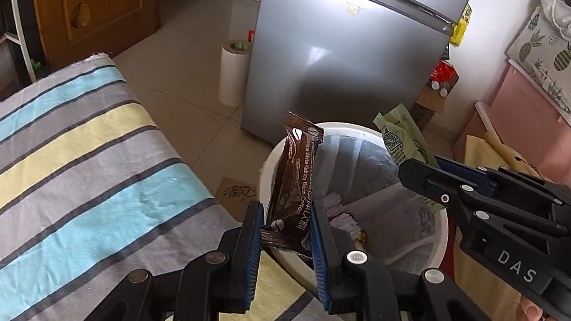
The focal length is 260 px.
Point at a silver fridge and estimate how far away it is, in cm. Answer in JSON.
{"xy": [353, 16], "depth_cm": 53.2}
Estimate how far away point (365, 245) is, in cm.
38.7
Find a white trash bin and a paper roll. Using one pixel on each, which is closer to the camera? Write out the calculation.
White trash bin: at (441, 239), depth ≈ 25.2 cm
Paper roll: at (234, 72), depth ≈ 91.6 cm
Compare the depths: 25.2 < 91.6
Answer: white trash bin
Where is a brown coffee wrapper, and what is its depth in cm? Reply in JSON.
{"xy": [295, 179], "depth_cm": 12.7}
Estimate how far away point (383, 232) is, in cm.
37.0
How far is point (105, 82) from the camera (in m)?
0.256
